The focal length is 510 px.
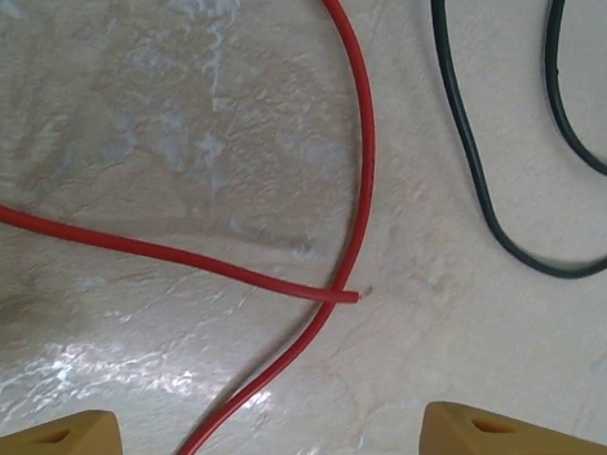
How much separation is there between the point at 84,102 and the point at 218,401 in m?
0.08

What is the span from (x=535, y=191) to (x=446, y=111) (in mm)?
48

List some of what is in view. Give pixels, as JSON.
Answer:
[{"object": "red cable", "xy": [370, 158]}]

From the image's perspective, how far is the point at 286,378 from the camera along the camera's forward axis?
141 mm

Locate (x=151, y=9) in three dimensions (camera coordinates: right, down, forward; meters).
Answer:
(-0.032, -0.045, 0.104)

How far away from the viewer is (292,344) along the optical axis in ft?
0.45

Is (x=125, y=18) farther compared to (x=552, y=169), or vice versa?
(x=552, y=169)

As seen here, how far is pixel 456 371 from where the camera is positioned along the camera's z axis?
0.17 metres

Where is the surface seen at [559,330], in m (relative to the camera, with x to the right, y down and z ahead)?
(0.095, 0.038, 0.194)

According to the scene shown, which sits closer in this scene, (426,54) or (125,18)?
(125,18)

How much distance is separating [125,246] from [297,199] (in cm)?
4.5

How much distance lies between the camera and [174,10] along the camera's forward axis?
0.347ft

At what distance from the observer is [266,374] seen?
133mm

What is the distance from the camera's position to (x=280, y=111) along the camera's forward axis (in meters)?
0.12

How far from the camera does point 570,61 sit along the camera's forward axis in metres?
0.16

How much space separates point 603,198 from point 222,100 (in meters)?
0.14

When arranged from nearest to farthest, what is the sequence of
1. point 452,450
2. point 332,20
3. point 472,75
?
point 452,450, point 332,20, point 472,75

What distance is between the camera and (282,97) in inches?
4.79
